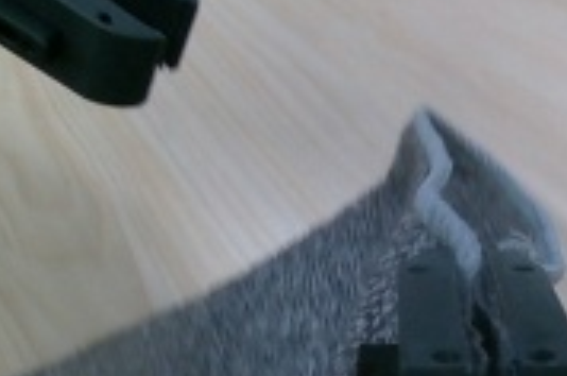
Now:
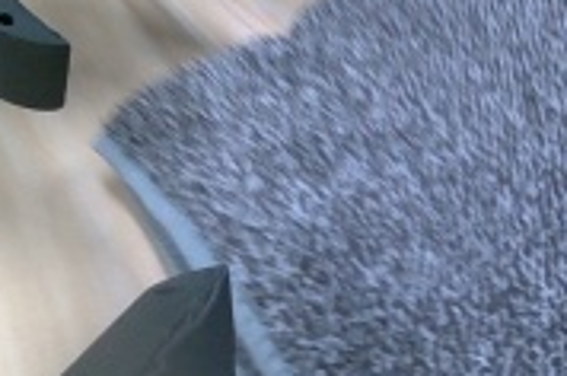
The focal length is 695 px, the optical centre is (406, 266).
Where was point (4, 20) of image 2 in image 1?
moved
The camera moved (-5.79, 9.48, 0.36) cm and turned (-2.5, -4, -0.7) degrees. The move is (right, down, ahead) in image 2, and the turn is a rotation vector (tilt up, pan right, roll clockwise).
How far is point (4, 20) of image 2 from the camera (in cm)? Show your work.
Match in image 1: it moved, so can't triangulate
Estimated depth: about 13.9 cm
